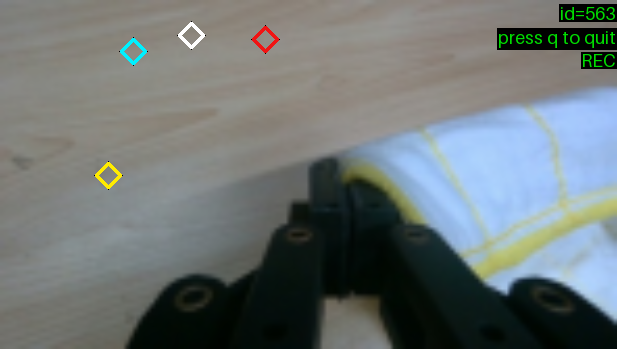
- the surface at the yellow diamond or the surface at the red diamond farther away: the surface at the red diamond
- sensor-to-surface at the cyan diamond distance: 0.185 meters
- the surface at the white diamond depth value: 0.198 meters
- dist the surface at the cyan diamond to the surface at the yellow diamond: 0.080 meters
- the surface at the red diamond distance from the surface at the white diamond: 0.046 meters
